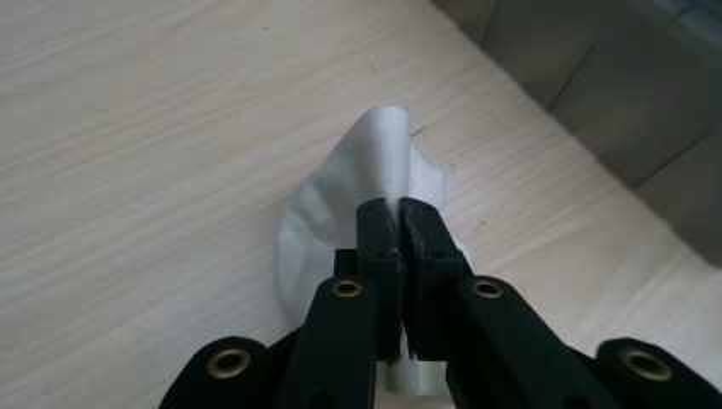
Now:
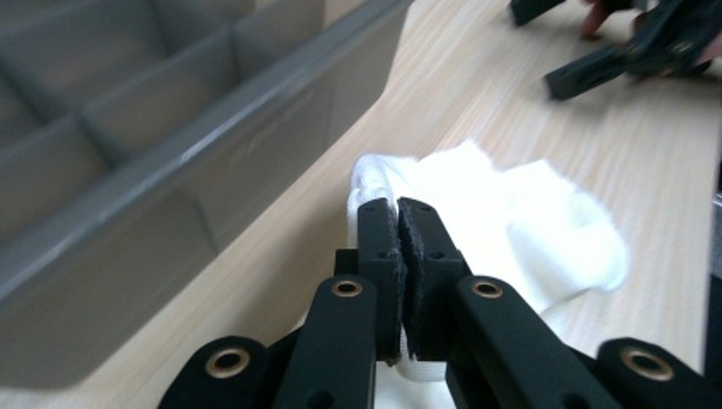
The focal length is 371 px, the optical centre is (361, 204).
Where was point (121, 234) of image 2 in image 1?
out of view
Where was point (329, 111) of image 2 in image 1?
out of view
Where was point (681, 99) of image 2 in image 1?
out of view
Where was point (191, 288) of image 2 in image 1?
out of view
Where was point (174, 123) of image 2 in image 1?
out of view
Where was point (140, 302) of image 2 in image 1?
out of view
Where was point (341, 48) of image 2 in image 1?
out of view
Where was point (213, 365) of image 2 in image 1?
on the gripper
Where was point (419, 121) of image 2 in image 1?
out of view
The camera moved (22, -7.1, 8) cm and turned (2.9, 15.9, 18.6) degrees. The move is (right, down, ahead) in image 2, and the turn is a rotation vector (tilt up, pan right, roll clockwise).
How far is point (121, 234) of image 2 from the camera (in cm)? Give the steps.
In image 1: out of view, so can't triangulate
Depth ≈ 9.6 cm
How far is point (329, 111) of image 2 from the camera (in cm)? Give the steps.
In image 1: out of view, so can't triangulate
Depth ≈ 16.9 cm
